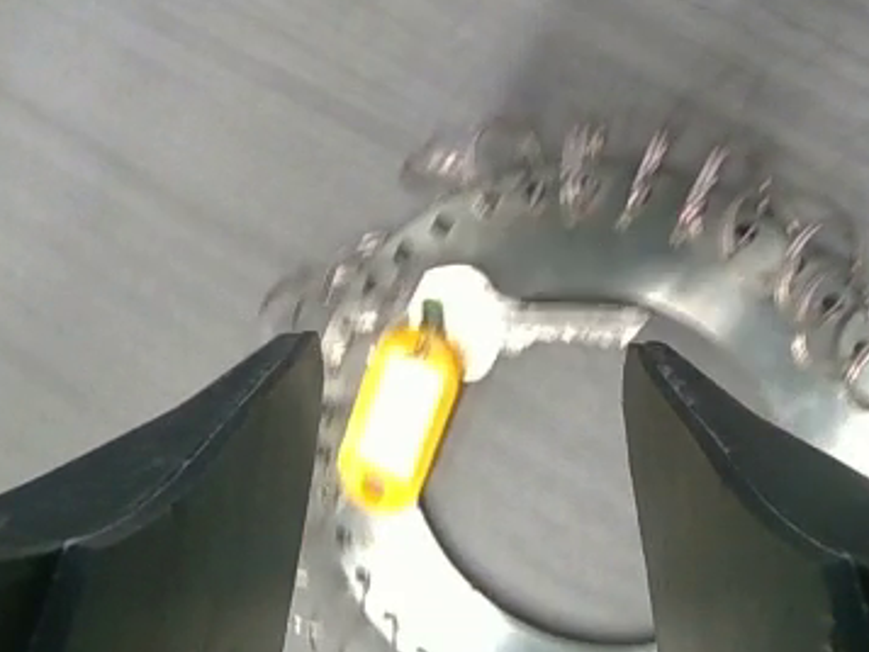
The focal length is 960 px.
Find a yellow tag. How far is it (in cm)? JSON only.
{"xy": [397, 419], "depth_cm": 21.7}
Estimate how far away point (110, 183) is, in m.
0.235
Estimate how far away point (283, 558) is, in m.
0.122
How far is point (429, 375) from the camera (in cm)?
21.3
